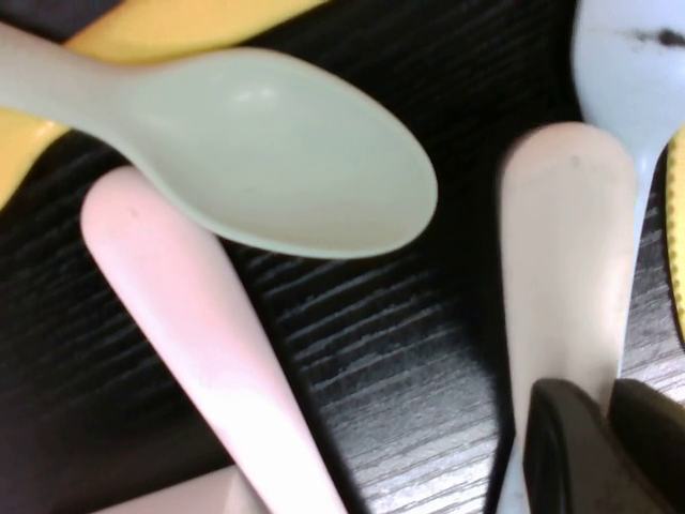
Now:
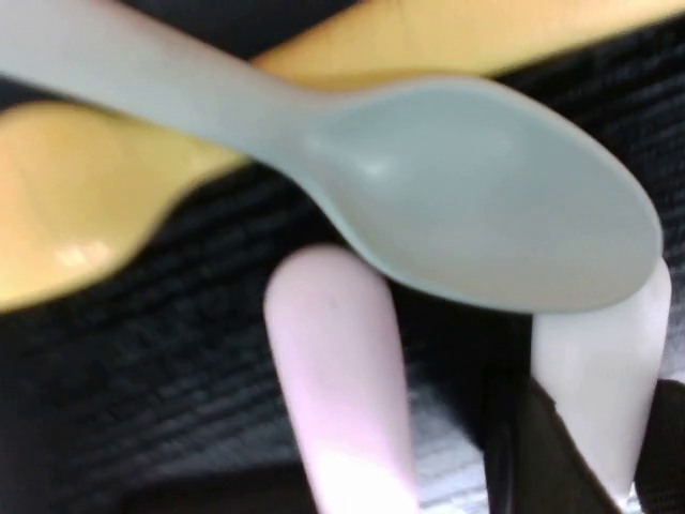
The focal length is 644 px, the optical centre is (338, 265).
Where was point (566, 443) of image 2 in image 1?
on the gripper
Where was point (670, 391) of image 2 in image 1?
on the gripper
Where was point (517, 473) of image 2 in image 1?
on the gripper
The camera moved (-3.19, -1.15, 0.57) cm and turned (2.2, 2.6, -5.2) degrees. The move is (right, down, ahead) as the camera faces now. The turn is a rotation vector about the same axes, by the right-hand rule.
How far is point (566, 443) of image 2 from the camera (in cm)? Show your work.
In image 1: it moves with the camera, so can't triangulate
Depth by eye ~ 8.8 cm
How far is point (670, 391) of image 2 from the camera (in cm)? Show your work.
In image 1: it moves with the camera, so can't triangulate
Depth by eye ~ 10.7 cm
